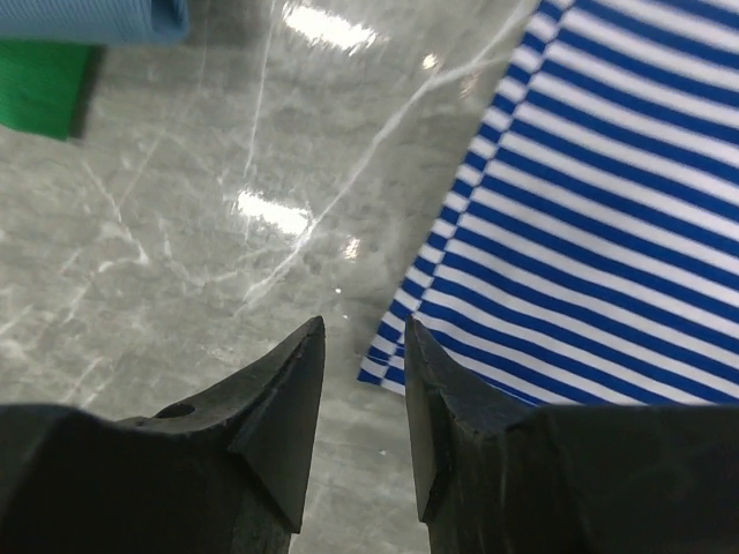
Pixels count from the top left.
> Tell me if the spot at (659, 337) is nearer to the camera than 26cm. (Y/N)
Y
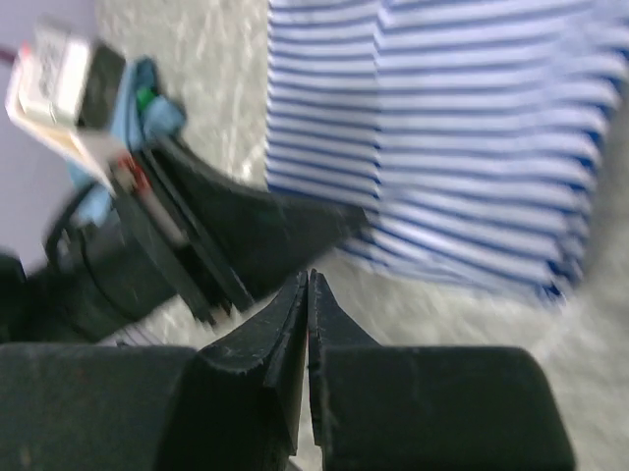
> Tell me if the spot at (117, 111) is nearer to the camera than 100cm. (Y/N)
Y
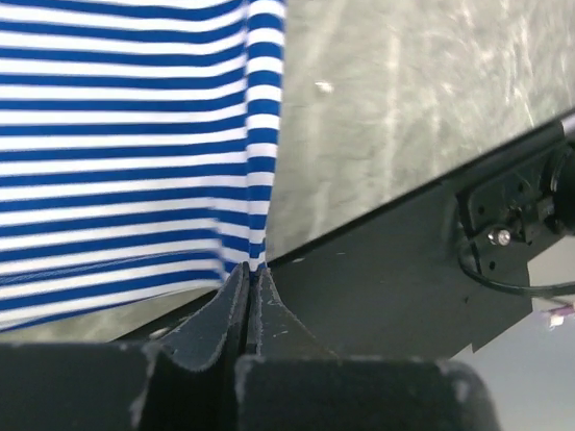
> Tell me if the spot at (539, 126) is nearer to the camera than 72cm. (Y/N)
Y
